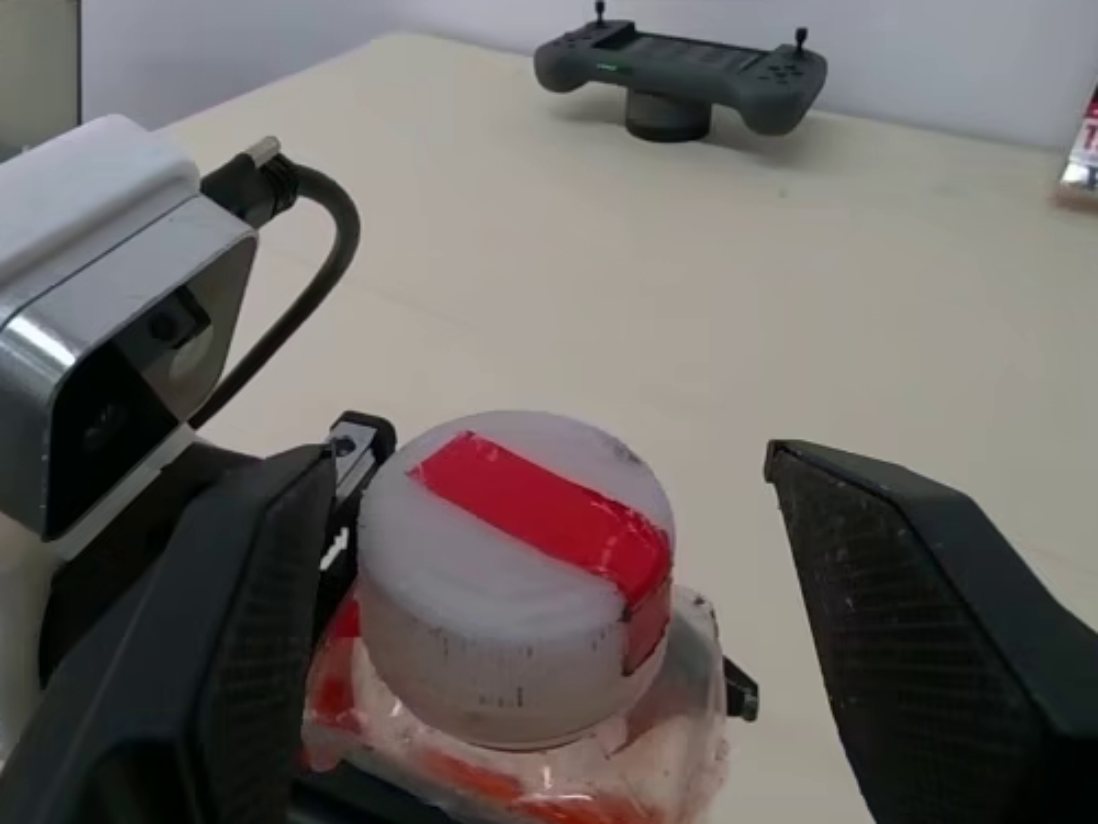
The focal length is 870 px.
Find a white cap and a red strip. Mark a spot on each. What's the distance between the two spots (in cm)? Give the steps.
White cap: pixel (503, 524), depth ≈ 10.3 cm
Red strip: pixel (552, 513), depth ≈ 10.4 cm
Offset across the image ≈ 0.6 cm
Depth offset = 10.4 − 10.3 = 0.1 cm
Total distance = √(offset across the image² + depth offset²) = √(0.6² + 0.1²) = 0.6 cm
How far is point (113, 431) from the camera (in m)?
0.126
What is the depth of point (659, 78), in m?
0.611
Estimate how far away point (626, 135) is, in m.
0.653
